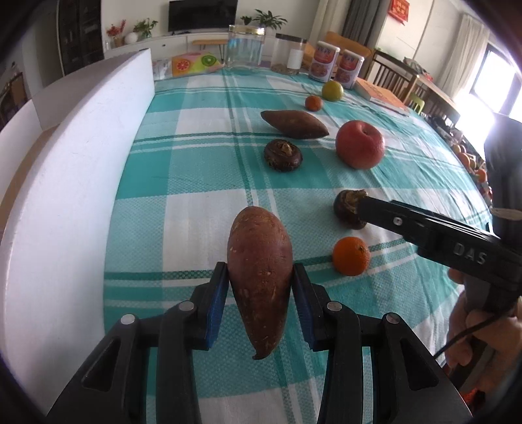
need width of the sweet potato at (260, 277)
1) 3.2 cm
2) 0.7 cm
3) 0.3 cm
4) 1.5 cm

1) 3.2 cm

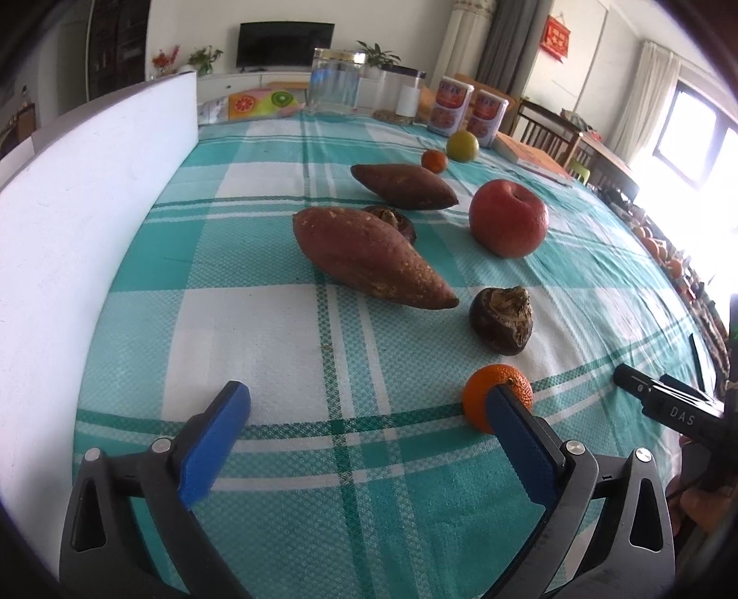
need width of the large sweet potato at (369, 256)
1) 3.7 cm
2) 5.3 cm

1) 3.7 cm

